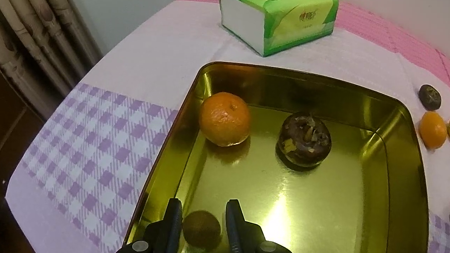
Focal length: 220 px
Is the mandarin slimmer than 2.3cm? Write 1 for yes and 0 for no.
0

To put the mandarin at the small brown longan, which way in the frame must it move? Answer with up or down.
down

